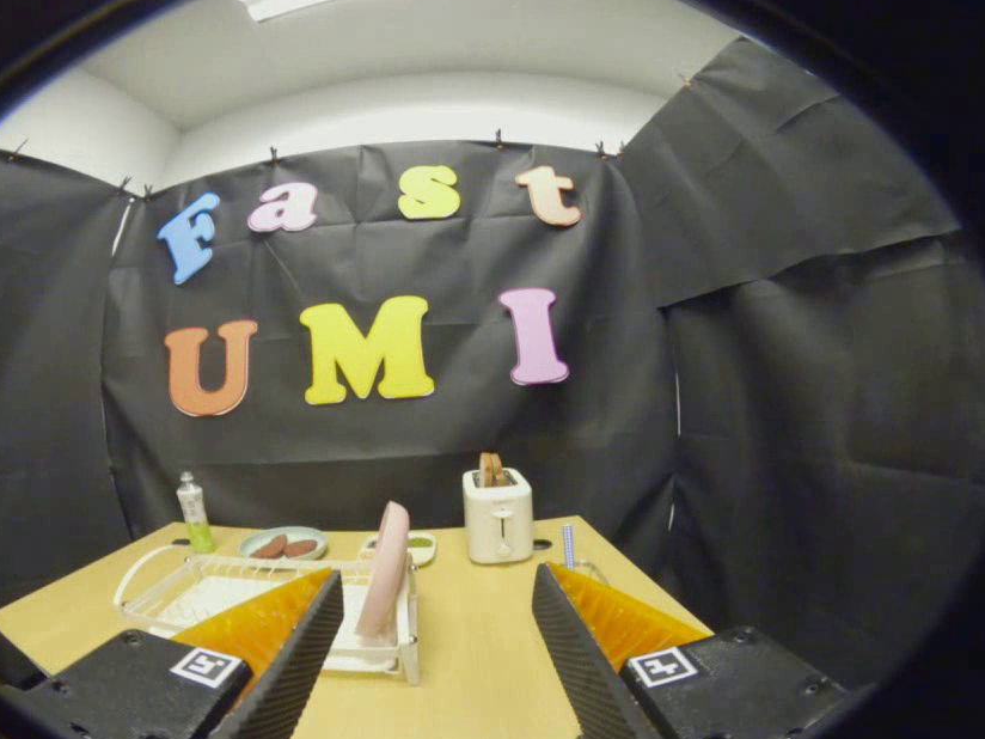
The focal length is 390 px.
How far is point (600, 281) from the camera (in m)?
1.02
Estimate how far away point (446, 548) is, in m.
0.78
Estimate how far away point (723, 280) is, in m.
0.70
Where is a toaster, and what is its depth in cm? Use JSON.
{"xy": [497, 515], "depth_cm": 66.3}
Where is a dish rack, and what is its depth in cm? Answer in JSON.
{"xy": [242, 590], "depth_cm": 51.7}
